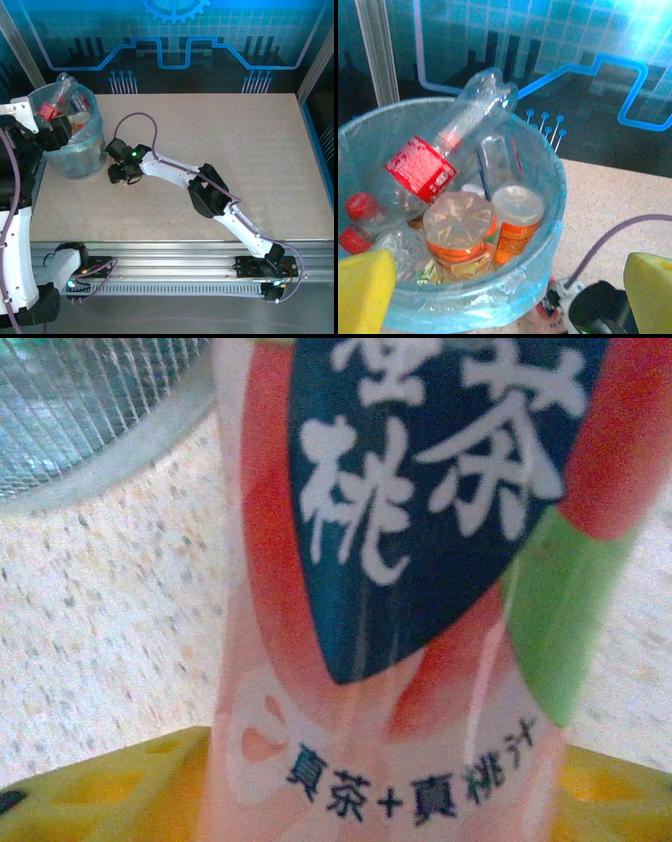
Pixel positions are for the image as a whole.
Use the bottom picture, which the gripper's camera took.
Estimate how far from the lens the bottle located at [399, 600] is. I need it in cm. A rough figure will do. 5 centimetres
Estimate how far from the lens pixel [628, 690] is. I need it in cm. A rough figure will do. 9 centimetres
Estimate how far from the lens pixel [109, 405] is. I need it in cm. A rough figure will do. 10 centimetres
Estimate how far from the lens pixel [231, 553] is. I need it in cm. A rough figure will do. 11 centimetres
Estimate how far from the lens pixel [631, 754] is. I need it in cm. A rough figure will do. 9 centimetres
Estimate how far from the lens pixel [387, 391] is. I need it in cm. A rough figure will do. 5 centimetres
